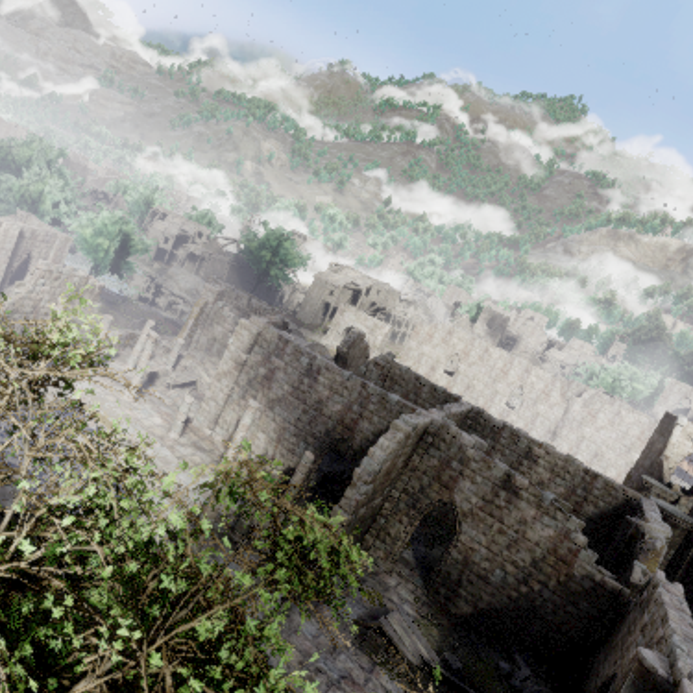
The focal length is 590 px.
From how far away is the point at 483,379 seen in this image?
246ft

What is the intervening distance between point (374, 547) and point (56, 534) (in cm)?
2457

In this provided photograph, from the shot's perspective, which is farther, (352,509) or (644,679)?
(352,509)

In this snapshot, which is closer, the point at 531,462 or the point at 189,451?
the point at 189,451

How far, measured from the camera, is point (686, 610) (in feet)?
62.7

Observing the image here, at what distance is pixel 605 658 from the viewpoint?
22.3 meters

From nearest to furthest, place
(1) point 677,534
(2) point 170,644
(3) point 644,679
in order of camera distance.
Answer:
1. (2) point 170,644
2. (3) point 644,679
3. (1) point 677,534

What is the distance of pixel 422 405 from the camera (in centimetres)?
3741

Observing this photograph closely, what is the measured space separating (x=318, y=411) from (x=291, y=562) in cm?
2405

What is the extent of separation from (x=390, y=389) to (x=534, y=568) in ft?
48.0

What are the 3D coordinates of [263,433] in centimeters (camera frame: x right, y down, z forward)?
(-441, 443, 3048)

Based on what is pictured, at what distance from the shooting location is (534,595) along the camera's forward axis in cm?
2576

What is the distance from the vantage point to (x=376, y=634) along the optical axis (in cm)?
2179

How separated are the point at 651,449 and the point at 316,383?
26.4 m

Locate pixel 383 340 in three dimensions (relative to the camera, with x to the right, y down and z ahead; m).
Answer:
(4.48, -0.92, 81.72)

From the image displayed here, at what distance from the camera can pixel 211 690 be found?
4.64m

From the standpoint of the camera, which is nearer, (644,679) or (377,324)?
(644,679)

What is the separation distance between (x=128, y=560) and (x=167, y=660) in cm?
93

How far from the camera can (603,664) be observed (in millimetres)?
22157

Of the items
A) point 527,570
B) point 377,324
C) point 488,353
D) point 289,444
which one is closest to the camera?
point 527,570

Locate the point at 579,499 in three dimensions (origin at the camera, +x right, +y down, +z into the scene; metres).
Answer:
(11.88, 7.94, 34.19)

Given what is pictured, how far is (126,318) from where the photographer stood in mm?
51173

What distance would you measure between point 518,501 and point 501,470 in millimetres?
1350
